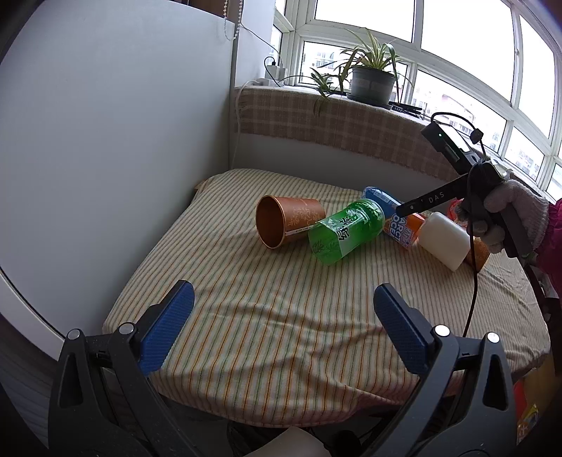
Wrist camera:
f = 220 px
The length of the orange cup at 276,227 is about ten centimetres.
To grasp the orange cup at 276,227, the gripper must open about six centimetres.
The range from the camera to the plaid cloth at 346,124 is forty-nine centimetres.
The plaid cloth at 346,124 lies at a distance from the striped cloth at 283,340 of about fifty centimetres.
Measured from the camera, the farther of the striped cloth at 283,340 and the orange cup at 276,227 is the orange cup.
